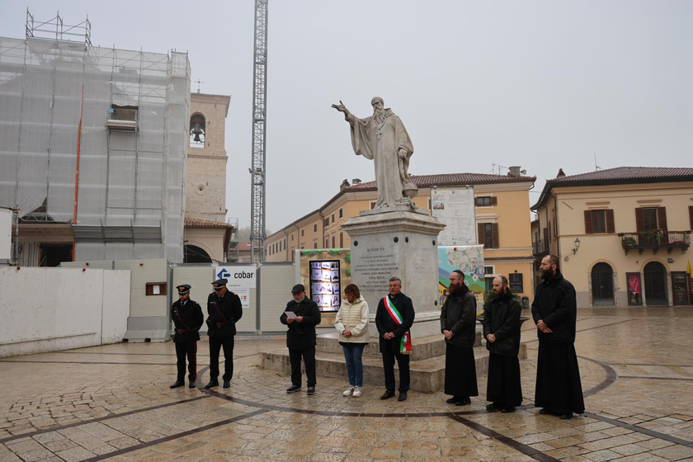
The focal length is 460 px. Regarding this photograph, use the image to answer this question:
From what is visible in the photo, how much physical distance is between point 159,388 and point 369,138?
532 centimetres

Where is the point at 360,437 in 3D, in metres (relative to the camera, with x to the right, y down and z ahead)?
(0.14, 1.98, 4.43)

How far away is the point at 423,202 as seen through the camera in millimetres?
37406

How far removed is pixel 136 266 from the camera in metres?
14.1

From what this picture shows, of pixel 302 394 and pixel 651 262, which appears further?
pixel 651 262

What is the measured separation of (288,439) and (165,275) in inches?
427

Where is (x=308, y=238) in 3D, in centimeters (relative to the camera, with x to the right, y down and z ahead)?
(-435, 81, 5350)

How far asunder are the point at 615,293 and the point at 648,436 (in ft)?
100

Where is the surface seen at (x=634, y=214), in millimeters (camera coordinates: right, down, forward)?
(19832, -1107, 31750)

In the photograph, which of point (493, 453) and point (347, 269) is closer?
point (493, 453)

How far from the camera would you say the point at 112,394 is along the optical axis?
654cm

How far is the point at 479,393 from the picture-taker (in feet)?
20.2

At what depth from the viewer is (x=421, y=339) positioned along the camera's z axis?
7.16 meters

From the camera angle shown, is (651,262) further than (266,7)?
No

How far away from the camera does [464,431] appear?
4.54 m

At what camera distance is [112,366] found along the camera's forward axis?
9.11 m

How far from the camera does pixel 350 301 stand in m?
6.07

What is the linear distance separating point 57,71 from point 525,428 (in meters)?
24.6

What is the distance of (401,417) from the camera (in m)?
5.04

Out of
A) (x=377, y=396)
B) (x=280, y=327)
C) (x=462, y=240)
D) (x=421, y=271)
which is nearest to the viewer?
(x=377, y=396)

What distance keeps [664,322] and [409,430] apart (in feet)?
58.5

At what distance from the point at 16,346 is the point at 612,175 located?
1416 inches

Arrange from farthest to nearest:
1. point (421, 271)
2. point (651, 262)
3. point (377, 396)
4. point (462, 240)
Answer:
point (651, 262), point (462, 240), point (421, 271), point (377, 396)
